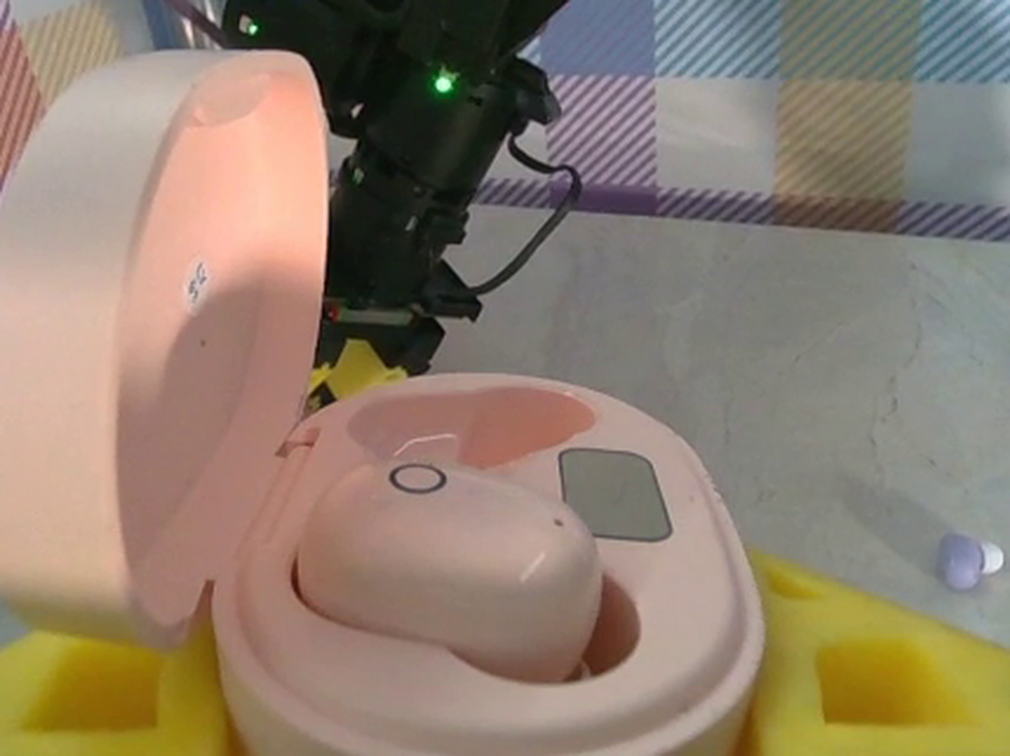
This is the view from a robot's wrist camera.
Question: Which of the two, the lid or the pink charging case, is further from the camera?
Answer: The pink charging case.

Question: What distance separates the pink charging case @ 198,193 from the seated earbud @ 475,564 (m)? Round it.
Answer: 0.04 m.

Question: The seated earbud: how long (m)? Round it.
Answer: 0.02 m.

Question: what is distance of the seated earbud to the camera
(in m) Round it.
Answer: 0.06 m.

